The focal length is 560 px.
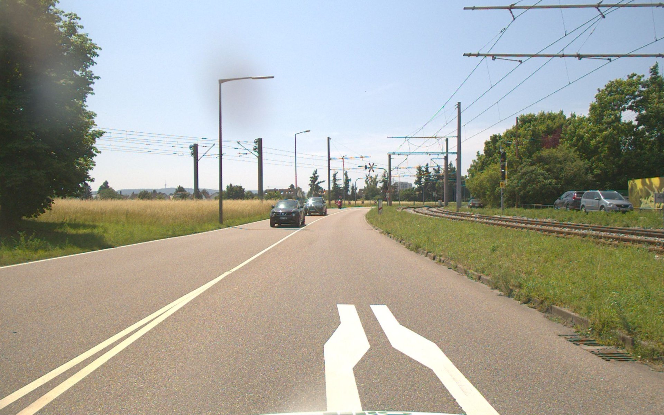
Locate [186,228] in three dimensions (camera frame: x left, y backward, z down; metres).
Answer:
(7.99, -29.60, 1.21)

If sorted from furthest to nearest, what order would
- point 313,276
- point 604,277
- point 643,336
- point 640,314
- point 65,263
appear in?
point 65,263, point 313,276, point 604,277, point 640,314, point 643,336

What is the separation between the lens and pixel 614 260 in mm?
9506

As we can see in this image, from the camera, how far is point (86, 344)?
6.12 m

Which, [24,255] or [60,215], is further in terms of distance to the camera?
[60,215]

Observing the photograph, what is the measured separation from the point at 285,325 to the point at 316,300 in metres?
1.81

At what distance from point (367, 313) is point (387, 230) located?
18.0 meters

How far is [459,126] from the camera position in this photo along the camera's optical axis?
59.4 metres

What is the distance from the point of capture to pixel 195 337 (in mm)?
6463

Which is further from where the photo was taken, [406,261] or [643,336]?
[406,261]

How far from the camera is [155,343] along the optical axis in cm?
623

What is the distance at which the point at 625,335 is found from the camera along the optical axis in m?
6.48

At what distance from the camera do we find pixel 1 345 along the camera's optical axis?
6.10 metres

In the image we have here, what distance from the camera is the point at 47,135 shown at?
19485 mm

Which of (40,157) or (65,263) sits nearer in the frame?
(65,263)

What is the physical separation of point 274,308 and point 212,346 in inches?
84.9

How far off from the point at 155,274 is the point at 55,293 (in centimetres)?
277

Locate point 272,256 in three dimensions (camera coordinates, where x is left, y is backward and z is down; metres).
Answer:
(1.89, -16.25, 1.45)

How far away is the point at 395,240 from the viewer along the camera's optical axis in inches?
906

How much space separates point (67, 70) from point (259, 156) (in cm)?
3660

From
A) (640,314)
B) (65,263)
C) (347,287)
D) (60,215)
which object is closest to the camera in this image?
(640,314)

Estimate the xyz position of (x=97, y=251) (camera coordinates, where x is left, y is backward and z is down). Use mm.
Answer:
(7324, -17051, 1392)

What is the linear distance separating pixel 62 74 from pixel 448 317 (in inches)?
764
